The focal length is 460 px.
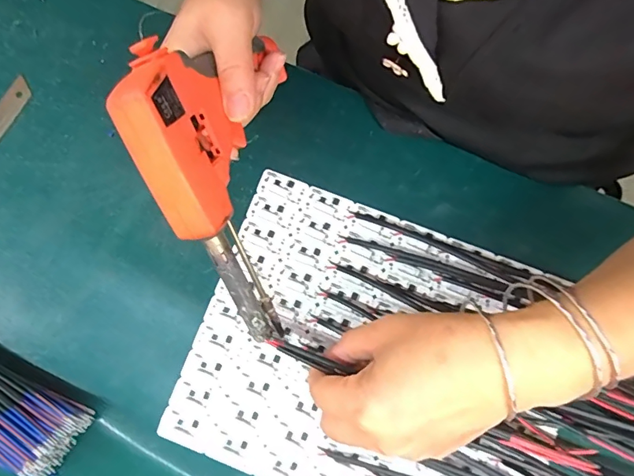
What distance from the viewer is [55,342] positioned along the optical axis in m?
0.292

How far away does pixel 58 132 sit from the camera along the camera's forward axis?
320 millimetres

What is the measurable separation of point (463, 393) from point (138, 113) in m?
0.201

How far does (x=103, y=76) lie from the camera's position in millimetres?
336

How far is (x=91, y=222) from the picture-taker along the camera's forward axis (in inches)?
12.33

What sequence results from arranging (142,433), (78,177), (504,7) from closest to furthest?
1. (504,7)
2. (142,433)
3. (78,177)

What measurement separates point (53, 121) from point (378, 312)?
0.276m

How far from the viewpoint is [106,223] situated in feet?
1.032

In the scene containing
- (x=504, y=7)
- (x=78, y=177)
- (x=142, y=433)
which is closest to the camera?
(x=504, y=7)

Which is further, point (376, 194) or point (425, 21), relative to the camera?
point (376, 194)

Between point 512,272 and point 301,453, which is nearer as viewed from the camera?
point 301,453

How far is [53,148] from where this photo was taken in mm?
318

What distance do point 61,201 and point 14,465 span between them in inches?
6.88

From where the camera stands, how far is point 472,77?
218mm

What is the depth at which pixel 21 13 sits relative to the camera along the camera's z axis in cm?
33.6

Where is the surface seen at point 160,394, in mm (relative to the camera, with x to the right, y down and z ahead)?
(-106, 106, 295)

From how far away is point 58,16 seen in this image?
0.341 meters

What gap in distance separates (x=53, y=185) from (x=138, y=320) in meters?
0.120

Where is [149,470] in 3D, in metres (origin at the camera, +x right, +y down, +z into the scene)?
(-0.111, 0.153, 0.288)

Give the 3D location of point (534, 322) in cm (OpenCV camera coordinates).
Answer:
(10.1, 4.0, 22.9)

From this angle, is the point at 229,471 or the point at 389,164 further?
the point at 389,164

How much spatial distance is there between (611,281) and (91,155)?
332 millimetres
